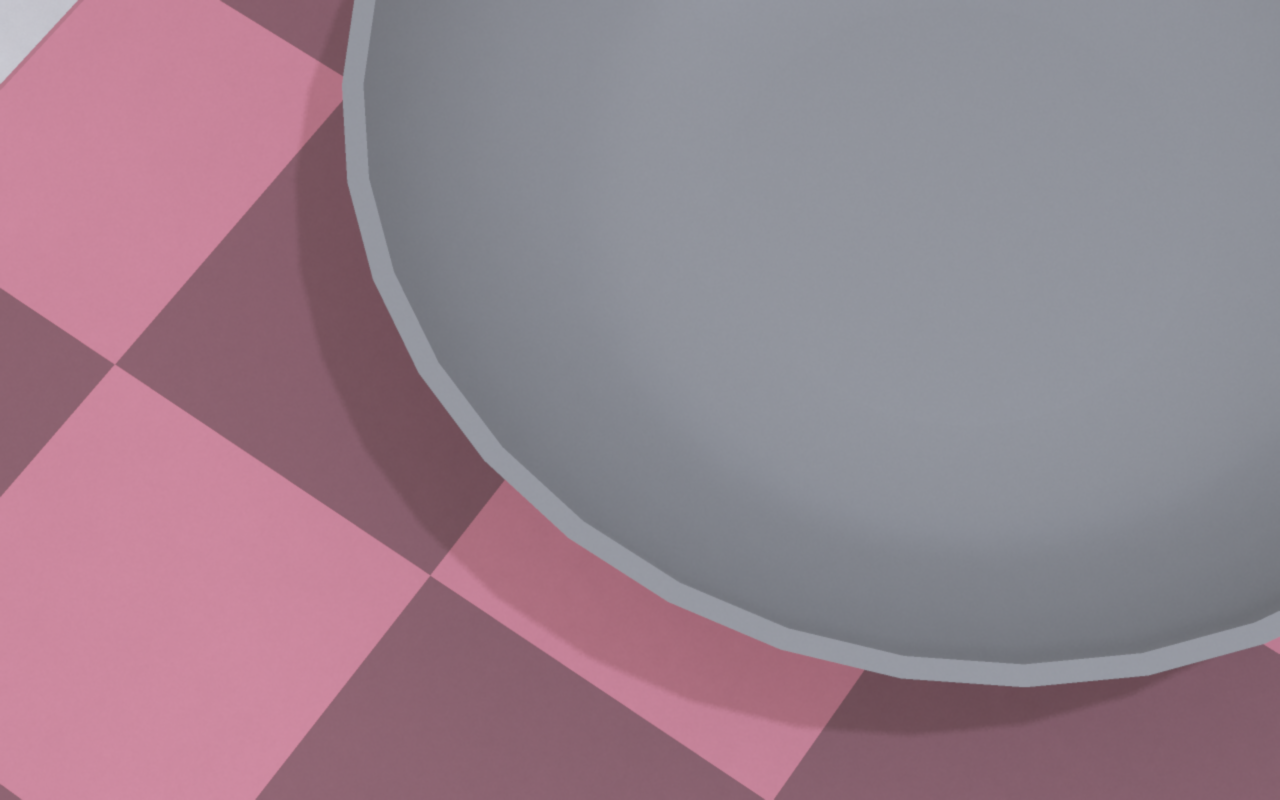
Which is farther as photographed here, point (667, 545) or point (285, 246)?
point (285, 246)

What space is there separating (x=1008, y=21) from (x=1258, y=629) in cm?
12.3

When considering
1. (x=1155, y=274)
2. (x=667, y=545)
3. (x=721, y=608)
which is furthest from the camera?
(x=1155, y=274)

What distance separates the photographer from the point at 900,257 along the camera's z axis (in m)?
0.406

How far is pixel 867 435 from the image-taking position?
0.393 metres

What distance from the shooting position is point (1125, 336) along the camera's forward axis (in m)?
0.400

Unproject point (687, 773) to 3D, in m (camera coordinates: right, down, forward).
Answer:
(0.007, 0.052, 0.377)

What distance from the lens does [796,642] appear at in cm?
34.0

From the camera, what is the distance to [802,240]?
40.7cm

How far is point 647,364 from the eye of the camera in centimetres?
39.5

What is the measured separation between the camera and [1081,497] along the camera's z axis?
0.387m

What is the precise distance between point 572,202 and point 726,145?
0.090 feet

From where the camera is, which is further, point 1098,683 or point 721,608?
point 1098,683

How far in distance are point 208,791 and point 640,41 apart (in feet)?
0.435

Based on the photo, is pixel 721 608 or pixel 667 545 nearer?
pixel 721 608

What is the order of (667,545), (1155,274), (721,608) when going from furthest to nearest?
1. (1155,274)
2. (667,545)
3. (721,608)

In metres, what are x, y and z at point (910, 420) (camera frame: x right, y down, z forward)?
(0.040, 0.003, 0.395)

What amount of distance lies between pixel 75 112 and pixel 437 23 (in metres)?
0.066

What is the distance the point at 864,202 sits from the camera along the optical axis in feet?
1.345

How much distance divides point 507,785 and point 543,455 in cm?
4.8

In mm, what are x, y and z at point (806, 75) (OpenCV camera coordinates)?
(26, -51, 419)

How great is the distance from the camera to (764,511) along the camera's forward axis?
382 millimetres

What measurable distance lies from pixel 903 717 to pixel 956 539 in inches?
1.04
